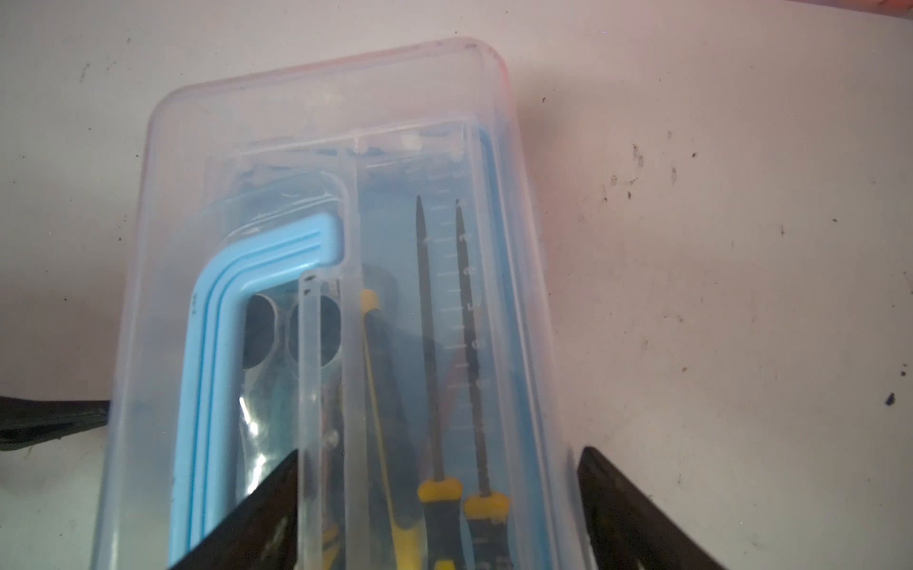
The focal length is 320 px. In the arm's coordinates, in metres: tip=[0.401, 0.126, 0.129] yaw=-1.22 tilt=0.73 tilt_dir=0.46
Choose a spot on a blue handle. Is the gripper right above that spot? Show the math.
Blue handle: at (217, 345)
Where the gripper would land: (453, 416)
Error right in the picture ≈ -0.071 m
Error up in the picture ≈ 0.033 m
Picture right, in the arm's axes = (cos(yaw), sin(yaw)) = (cos(-1.22), sin(-1.22)) = (0.344, -0.939)
Picture up, in the arm's axes = (-sin(yaw), cos(yaw)) = (0.939, 0.344)
Move = error right · picture right + error up · picture up = -0.071 · (0.344, -0.939) + 0.033 · (0.939, 0.344) = (0.007, 0.078) m
Goal = tip + move = (0.401, 0.126) + (0.007, 0.078) = (0.408, 0.204) m
Distance to move = √(0.007² + 0.078²) = 0.078 m
Lined up (within 0.02 m)? 0.078 ≥ 0.02, so no
